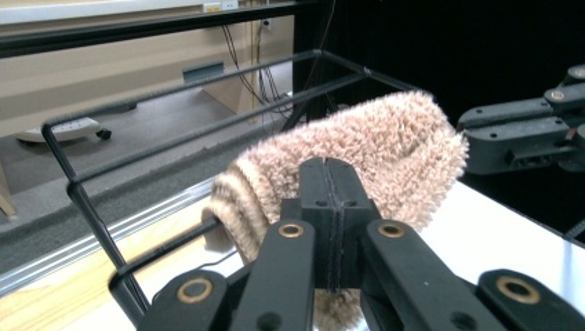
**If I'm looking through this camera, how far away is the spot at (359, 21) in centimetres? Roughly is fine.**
The z-distance from the camera to the spot at (359, 21) is 135 centimetres.

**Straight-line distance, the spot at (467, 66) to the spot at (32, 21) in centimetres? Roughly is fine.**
From the spot at (467, 66) to the spot at (32, 21) it is 146 centimetres.

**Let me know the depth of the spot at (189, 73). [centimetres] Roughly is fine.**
The spot at (189, 73) appears at a camera distance of 138 centimetres.

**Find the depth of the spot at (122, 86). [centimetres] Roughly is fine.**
The distance between the lens and the spot at (122, 86) is 121 centimetres.

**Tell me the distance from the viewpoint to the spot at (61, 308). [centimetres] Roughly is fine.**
Relative to the camera, the spot at (61, 308) sits at a depth of 34 centimetres.

